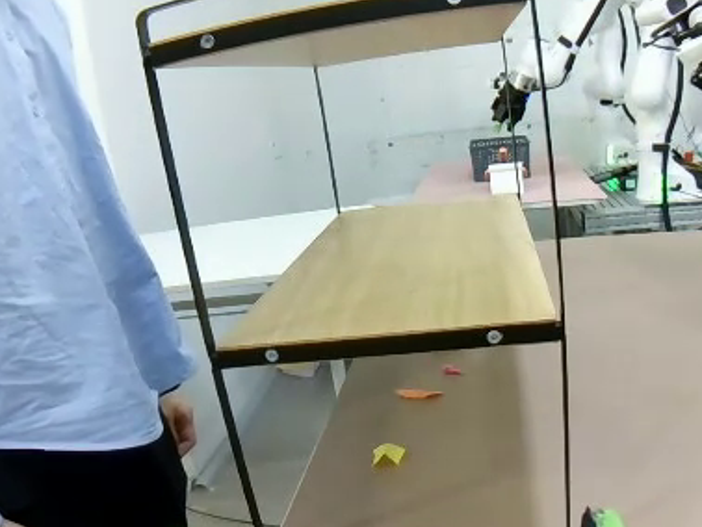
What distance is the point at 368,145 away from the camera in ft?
11.975

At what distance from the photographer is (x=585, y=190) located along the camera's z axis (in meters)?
1.928

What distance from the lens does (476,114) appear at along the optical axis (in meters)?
3.538

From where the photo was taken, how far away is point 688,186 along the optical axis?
186.7cm

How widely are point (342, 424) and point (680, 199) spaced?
162.5cm

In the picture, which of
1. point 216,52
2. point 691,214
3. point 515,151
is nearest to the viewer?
point 216,52

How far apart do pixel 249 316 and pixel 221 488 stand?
176.6 centimetres

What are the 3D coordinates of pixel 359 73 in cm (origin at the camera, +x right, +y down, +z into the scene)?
(4.3, -103.8, 354.8)

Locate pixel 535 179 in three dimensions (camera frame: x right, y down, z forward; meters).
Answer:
(0.615, -0.294, 2.183)

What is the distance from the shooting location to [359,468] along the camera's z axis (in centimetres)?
52.4

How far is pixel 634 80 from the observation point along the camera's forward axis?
186.9 centimetres

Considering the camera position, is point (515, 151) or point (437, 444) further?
point (515, 151)

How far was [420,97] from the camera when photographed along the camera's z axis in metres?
3.550

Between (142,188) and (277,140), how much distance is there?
1611 millimetres

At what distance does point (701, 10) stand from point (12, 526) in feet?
2.797

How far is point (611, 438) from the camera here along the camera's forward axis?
502mm

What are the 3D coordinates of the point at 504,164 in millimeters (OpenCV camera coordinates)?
(511, -342, 2200)

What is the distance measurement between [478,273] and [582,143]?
297.8 cm

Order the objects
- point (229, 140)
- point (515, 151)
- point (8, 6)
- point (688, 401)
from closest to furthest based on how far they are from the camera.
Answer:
point (688, 401)
point (8, 6)
point (515, 151)
point (229, 140)

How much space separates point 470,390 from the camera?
63.1 centimetres

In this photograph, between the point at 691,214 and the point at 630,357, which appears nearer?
the point at 630,357

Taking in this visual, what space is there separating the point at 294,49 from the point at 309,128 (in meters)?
3.288
